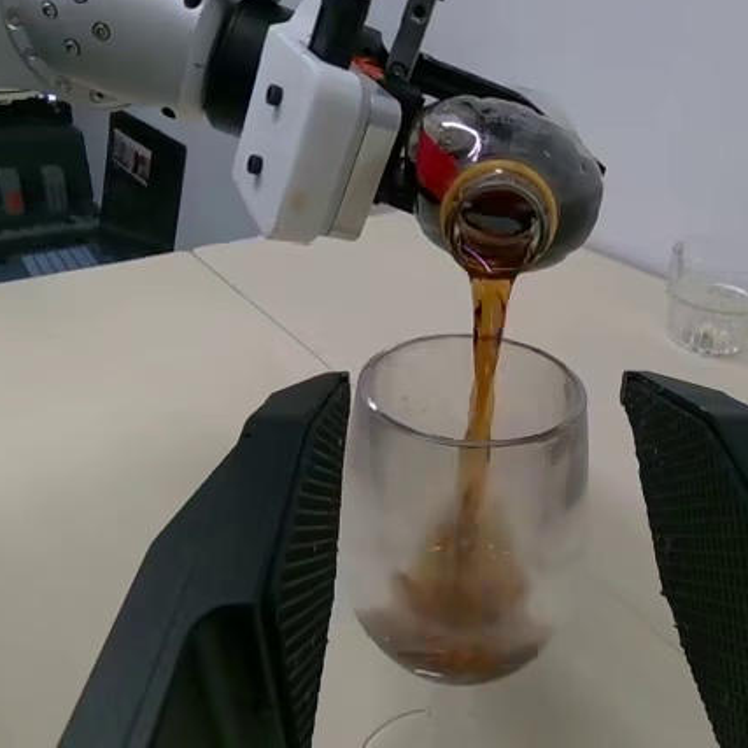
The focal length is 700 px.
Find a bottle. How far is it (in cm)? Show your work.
Position in the image: (508, 183)
Edge pixels: (419, 186), (601, 186)
Size in pixels = 601 - 419 = 182 px
Real size ≈ 4.9 cm
Distance = focal length · real size / size in pixels = 700 · 4.9 / 182 = 18.8 cm
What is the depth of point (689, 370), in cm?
56.1
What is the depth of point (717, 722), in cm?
7.0
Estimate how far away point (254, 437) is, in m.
0.076
